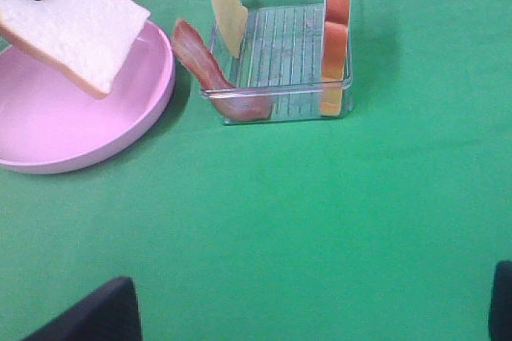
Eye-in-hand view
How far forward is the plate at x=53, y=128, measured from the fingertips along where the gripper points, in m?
0.347 metres
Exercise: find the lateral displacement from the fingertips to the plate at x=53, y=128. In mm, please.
left 229 millimetres
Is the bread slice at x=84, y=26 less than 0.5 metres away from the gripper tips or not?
yep
